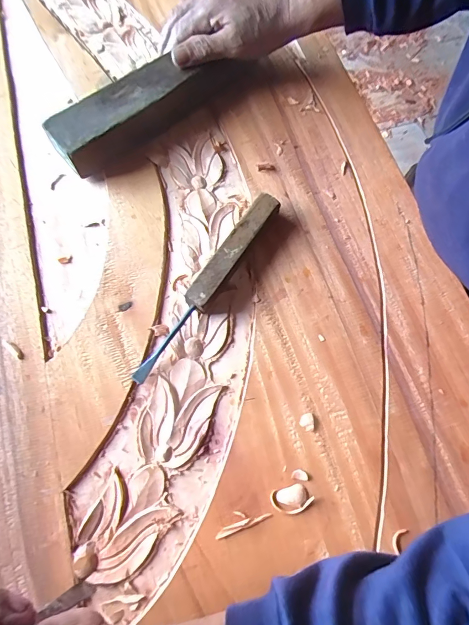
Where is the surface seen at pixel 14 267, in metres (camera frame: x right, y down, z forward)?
(-0.216, -0.044, 0.370)

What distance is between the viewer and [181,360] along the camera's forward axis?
350 millimetres

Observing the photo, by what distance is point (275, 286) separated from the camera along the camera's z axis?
1.237 ft

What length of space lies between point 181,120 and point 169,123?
1.8cm

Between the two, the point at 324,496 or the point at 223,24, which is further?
the point at 223,24

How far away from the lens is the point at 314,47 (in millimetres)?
495

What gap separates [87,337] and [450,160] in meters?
0.356

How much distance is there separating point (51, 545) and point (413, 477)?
298 mm

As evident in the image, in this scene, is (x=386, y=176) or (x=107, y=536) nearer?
(x=107, y=536)

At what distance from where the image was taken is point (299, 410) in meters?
0.336

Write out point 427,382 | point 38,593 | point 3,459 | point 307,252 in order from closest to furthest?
point 38,593 → point 3,459 → point 427,382 → point 307,252

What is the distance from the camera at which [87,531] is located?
0.300 metres

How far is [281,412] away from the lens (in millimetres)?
336

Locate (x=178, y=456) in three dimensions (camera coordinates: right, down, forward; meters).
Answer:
(-0.048, 0.122, 0.322)

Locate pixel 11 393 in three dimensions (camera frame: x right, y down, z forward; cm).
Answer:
(-19.6, 7.1, 33.1)

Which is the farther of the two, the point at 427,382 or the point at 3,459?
the point at 427,382

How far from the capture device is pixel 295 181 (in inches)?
16.59

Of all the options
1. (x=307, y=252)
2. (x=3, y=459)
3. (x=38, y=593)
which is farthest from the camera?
(x=307, y=252)

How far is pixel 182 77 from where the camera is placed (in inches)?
16.13

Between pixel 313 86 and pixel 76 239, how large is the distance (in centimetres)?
33.9

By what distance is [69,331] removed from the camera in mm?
357

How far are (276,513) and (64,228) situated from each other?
0.337m

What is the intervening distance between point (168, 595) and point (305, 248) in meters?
0.325
